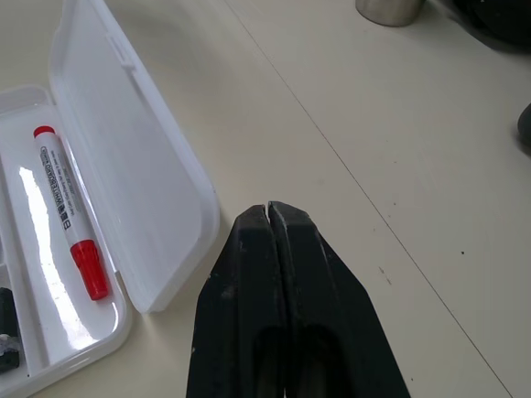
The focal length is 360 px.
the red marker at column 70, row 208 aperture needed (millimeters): 16
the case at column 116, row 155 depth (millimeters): 217
